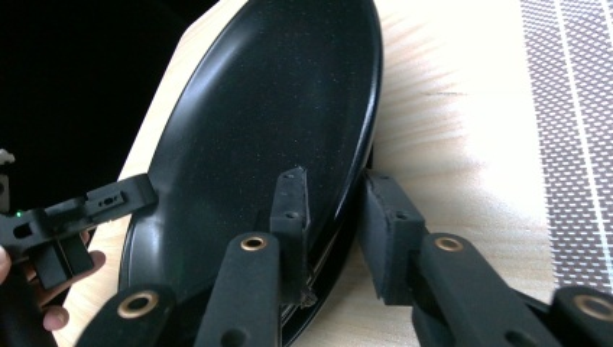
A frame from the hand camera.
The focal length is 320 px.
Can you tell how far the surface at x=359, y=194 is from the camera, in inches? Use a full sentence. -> In camera coordinates, the surface at x=359, y=194 has a depth of 3.7 in.
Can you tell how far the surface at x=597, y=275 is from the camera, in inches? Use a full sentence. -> In camera coordinates, the surface at x=597, y=275 has a depth of 3.7 in.
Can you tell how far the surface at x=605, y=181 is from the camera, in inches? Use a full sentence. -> In camera coordinates, the surface at x=605, y=181 has a depth of 4.0 in.
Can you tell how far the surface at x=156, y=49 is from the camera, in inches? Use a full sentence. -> In camera coordinates, the surface at x=156, y=49 has a depth of 53.5 in.
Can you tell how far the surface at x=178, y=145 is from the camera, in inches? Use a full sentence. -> In camera coordinates, the surface at x=178, y=145 has a depth of 9.7 in.
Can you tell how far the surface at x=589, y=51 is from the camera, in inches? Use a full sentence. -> In camera coordinates, the surface at x=589, y=51 has a depth of 4.7 in.
